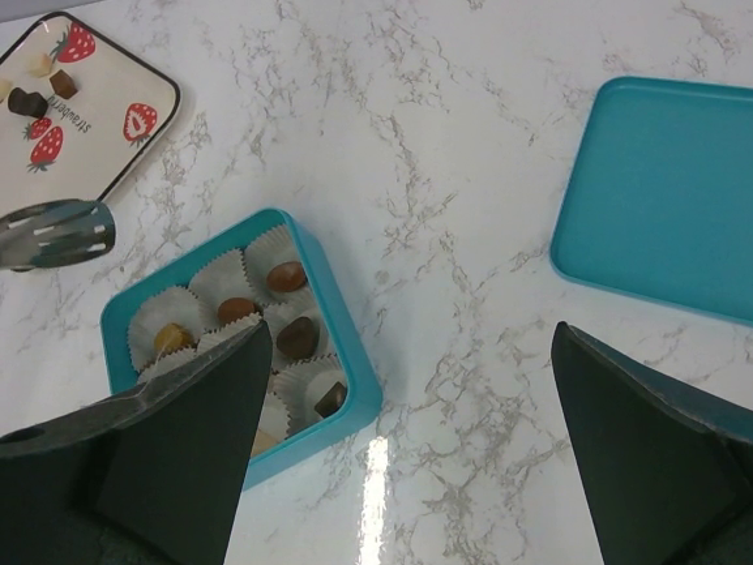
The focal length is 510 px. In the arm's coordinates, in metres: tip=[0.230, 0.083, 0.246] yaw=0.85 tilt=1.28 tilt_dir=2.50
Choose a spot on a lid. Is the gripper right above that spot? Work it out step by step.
Lid: pixel (705, 202)
Spot straight below the gripper: (507, 423)
Gap right in the picture: about 0.158 m
Gap up in the picture: about 0.150 m
Picture right, in the arm's axes = (cos(yaw), sin(yaw)) = (cos(0.85), sin(0.85)) = (0.660, 0.751)
Picture up, in the arm's axes = (-sin(yaw), cos(yaw)) = (-0.751, 0.660)
Move = gap right * picture right + gap up * picture up = 0.158 * (0.660, 0.751) + 0.150 * (-0.751, 0.660) = (-0.008, 0.218) m
Target = tip + move = (0.230, 0.083) + (-0.008, 0.218) = (0.222, 0.301) m
Distance to move = sqrt((-0.008)^2 + 0.218^2) = 0.218 m
Lined up (within 0.02 m)? 0.218 >= 0.02, so no
